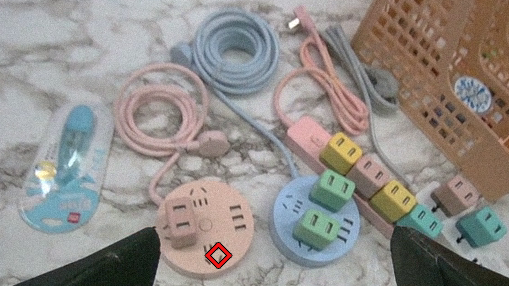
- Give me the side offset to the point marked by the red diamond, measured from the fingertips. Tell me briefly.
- Roughly 7.4 cm left for the point marked by the red diamond.
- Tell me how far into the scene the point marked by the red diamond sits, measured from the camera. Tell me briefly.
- That's 43.0 cm.
